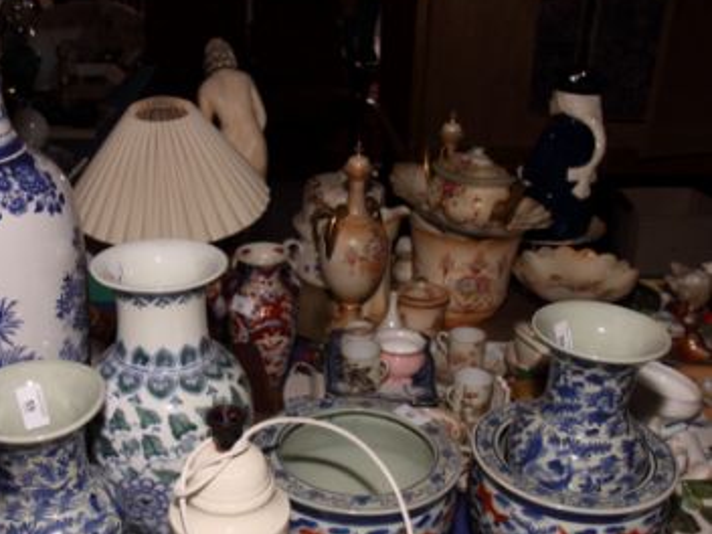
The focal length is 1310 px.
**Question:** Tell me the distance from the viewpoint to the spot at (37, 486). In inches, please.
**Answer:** I'd say 46.9 inches.

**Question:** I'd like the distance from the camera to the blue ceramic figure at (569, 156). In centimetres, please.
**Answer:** That's 189.2 centimetres.

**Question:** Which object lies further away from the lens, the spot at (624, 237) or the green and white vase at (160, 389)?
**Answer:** The spot at (624, 237), I'd say.

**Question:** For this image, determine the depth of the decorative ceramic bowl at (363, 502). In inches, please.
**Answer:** 48.4 inches or so.

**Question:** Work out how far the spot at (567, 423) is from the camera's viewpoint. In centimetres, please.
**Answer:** It's 128.8 centimetres away.

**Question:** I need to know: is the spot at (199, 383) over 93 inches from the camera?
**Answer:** No

